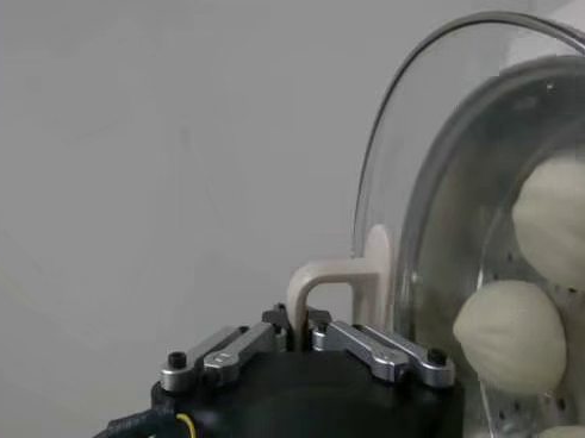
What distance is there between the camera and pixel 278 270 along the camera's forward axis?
530mm

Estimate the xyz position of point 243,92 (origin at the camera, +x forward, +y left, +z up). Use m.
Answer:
(0.514, 0.064, 0.166)

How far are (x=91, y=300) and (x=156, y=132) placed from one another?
9.59 inches

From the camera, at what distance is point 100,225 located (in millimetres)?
510

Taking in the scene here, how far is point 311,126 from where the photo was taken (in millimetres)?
522

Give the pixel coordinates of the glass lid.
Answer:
(425, 167)

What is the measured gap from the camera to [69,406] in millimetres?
523

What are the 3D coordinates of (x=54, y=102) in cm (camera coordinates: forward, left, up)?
(49.7, 31.2, 15.2)

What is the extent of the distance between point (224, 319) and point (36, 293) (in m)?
0.258

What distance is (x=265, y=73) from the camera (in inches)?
20.26

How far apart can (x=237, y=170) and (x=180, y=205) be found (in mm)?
89

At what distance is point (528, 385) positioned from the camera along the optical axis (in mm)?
254

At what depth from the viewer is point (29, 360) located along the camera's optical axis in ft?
1.689

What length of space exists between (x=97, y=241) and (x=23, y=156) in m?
0.147

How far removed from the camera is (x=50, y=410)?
521 millimetres
